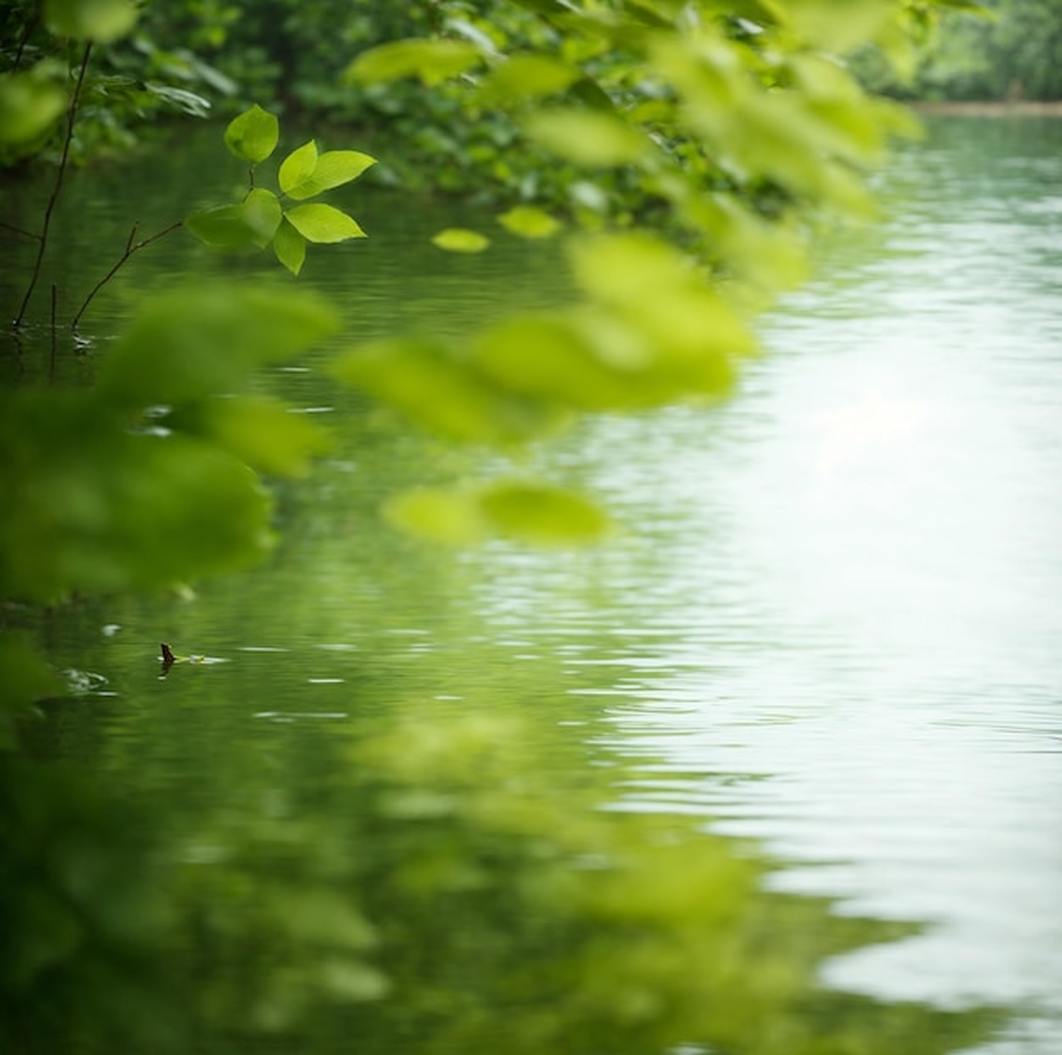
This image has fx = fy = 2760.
<question>Which of the cluster of green leaves at <292, 185> and the sunlit leaf at <414, 61> is at the greater distance from the camera?</question>
<answer>Farther: the cluster of green leaves</answer>
<question>Distance of the spot at pixel <575, 870> from the lens? Give it in centimeters. A rough figure will do.</question>
<answer>Estimated at 226 cm.</answer>
<question>What distance separates the thin branch at <60, 180> from the camera? Give it in centimeters. A rough figure will do.</question>
<answer>Estimated at 236 cm.</answer>
